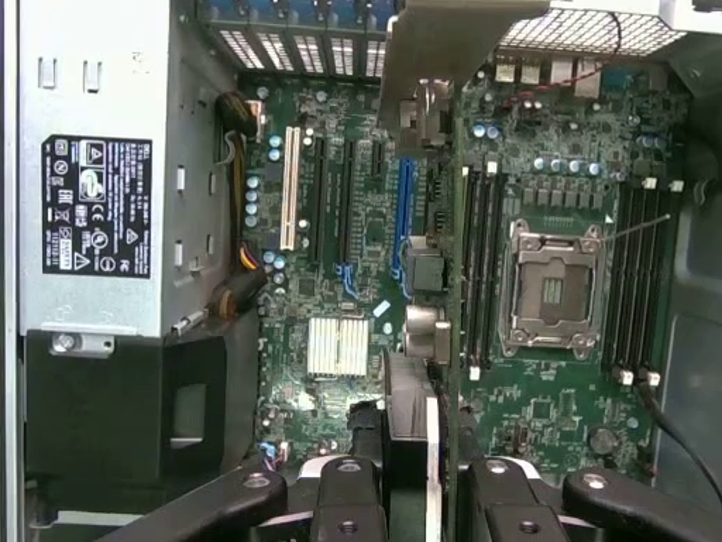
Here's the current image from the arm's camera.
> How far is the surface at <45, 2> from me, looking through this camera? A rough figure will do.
10 inches
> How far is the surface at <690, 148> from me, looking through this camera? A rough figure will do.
16 inches
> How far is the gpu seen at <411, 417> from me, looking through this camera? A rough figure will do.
5 inches
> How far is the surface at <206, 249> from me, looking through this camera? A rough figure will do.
14 inches
